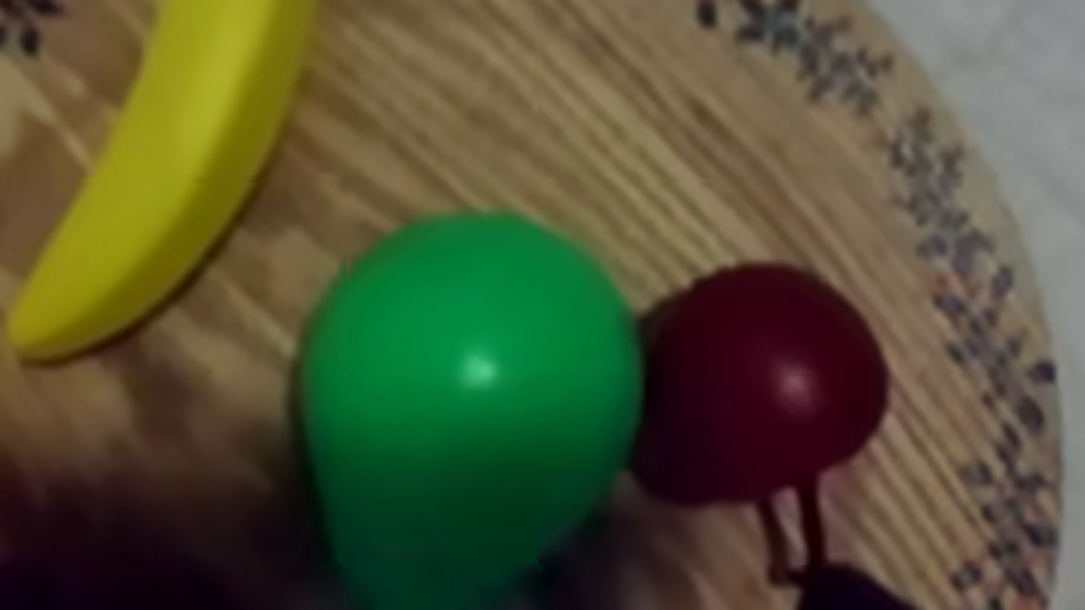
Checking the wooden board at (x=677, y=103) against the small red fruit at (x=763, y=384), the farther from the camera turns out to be the wooden board.
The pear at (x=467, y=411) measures 62 millimetres across.
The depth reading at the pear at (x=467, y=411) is 203 millimetres.
